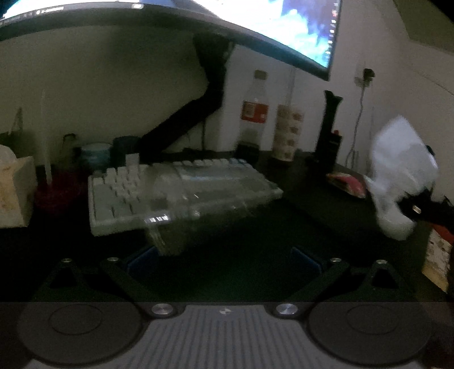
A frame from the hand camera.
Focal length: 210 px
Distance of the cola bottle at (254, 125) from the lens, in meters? It's roughly 0.468 m from the lens.
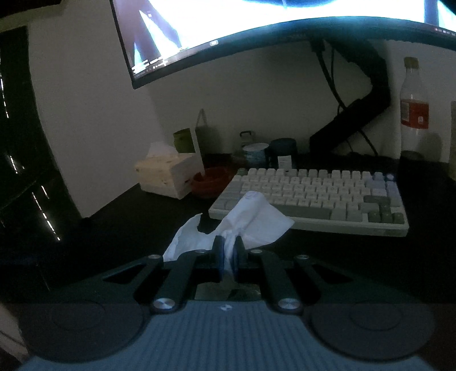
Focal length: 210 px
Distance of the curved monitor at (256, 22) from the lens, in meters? It's roughly 0.209 m from the lens.
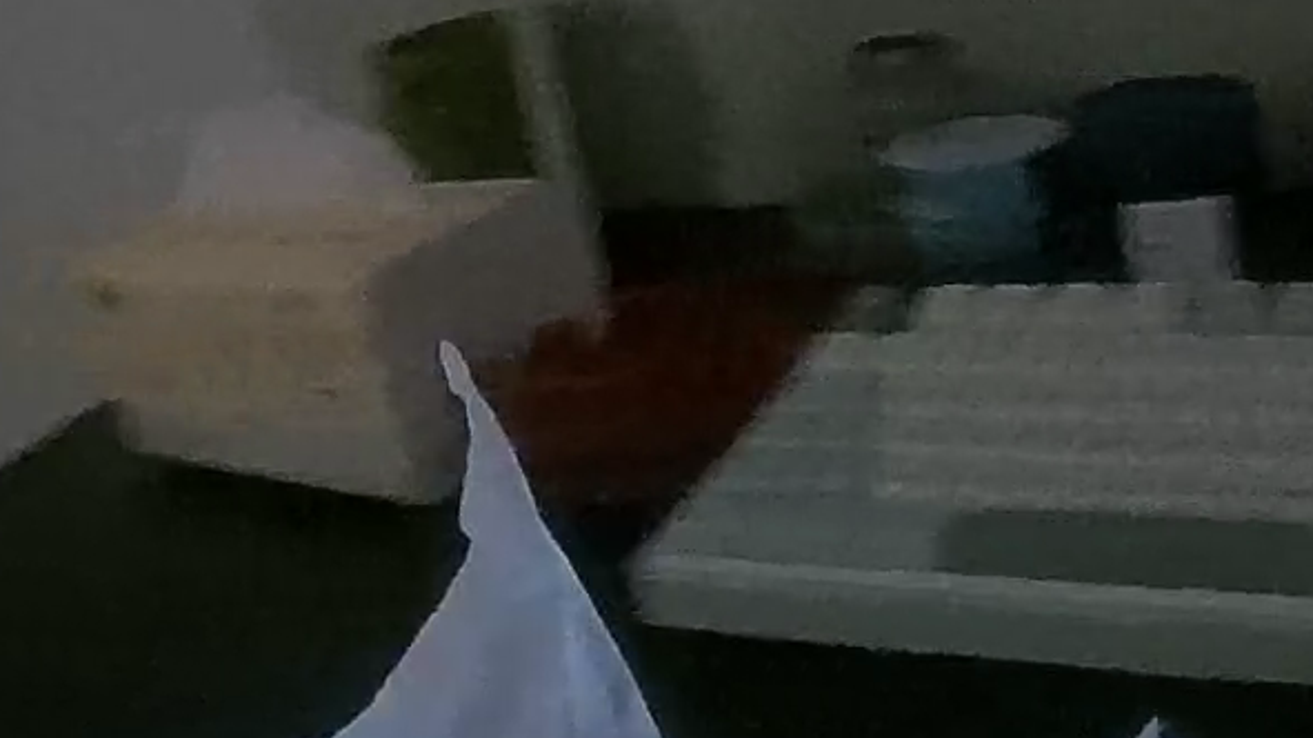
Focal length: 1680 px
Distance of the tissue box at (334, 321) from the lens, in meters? It's roughly 0.462 m from the lens.
